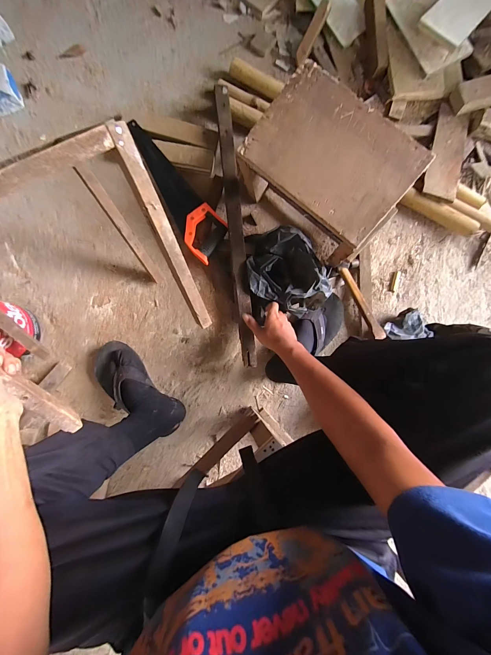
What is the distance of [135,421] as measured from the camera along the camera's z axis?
0.563 meters

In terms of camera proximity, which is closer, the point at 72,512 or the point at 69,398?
the point at 72,512

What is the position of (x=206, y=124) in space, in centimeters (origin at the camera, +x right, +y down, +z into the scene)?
(-11.5, -59.6, 80.1)

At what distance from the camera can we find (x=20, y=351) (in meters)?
0.642

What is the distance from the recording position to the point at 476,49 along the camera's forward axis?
0.773m

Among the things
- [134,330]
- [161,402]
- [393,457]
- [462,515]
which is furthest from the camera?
[134,330]

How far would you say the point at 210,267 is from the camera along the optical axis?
0.735 m

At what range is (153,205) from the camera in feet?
1.260

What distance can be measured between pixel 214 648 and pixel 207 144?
3.074 ft

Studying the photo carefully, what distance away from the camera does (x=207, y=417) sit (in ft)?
2.413

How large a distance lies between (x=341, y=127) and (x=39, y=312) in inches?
32.32

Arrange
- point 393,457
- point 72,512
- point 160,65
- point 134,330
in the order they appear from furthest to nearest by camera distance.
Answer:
point 160,65 > point 134,330 > point 72,512 > point 393,457

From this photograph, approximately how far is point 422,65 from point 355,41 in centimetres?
21.5

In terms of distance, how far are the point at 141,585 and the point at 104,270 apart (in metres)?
0.665

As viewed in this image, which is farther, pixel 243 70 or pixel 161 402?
pixel 243 70

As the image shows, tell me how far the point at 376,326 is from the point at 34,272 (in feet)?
2.928

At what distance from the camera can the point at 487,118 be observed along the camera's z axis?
76.6 centimetres

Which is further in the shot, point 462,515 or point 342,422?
point 342,422

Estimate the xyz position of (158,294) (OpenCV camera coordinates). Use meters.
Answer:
(-0.233, -0.088, 0.730)

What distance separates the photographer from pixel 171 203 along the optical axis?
2.365ft

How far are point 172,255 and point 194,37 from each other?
34.34 inches

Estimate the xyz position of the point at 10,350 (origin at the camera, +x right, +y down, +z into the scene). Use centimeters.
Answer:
(-53.5, 5.2, 62.4)

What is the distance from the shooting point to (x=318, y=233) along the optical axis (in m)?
0.774
